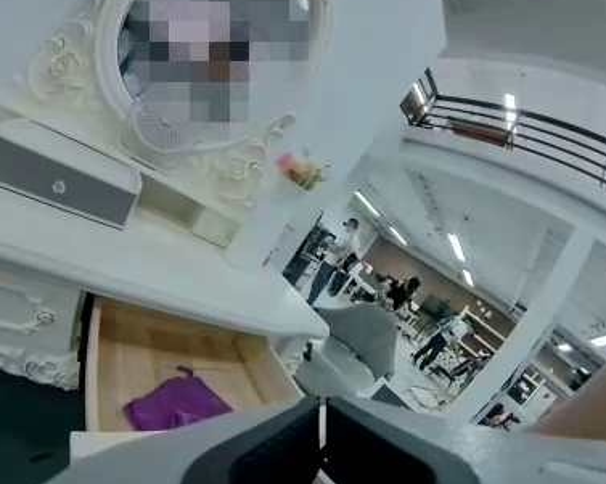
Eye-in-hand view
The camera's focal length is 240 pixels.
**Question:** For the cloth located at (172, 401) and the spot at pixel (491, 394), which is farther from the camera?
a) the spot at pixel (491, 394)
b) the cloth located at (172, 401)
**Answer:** a) the spot at pixel (491, 394)

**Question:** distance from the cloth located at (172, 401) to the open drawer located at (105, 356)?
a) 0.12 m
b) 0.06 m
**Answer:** a) 0.12 m

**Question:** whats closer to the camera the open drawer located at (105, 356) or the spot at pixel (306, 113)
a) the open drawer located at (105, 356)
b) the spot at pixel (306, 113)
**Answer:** a) the open drawer located at (105, 356)

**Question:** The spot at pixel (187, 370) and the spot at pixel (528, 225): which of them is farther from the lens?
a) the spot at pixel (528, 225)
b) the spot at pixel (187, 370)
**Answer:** a) the spot at pixel (528, 225)

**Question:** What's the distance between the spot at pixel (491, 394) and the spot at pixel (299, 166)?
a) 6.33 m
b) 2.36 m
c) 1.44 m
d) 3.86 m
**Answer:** b) 2.36 m

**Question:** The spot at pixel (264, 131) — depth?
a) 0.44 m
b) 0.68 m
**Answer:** b) 0.68 m

